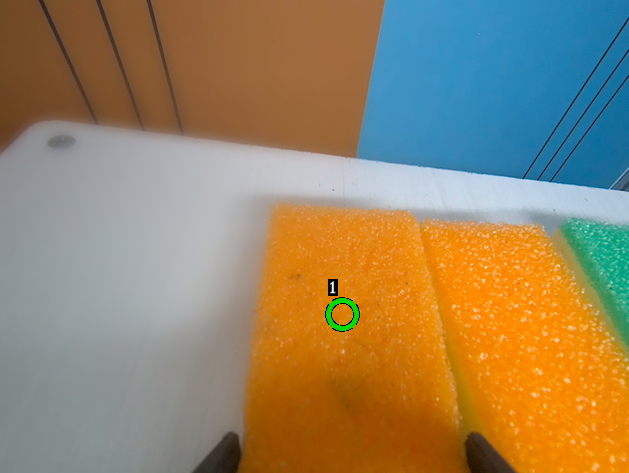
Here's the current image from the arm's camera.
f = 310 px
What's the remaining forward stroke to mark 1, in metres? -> 0.031
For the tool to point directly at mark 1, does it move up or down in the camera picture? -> up
